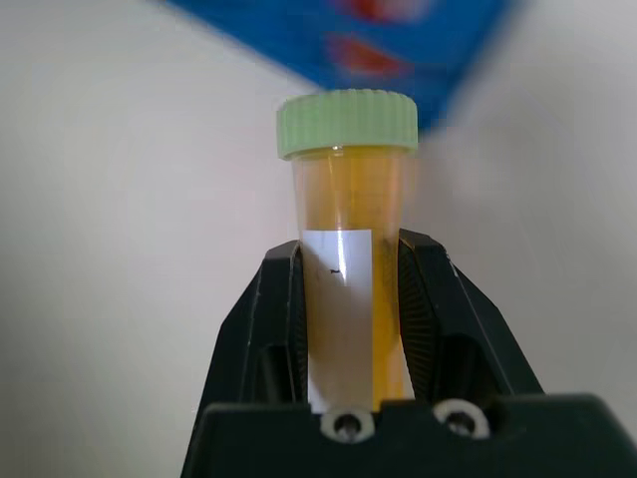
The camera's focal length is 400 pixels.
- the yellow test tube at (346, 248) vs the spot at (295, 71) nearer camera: The yellow test tube at (346, 248)
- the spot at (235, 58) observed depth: 157 mm
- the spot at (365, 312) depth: 84 mm
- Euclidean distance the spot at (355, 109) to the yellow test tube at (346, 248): 28 mm
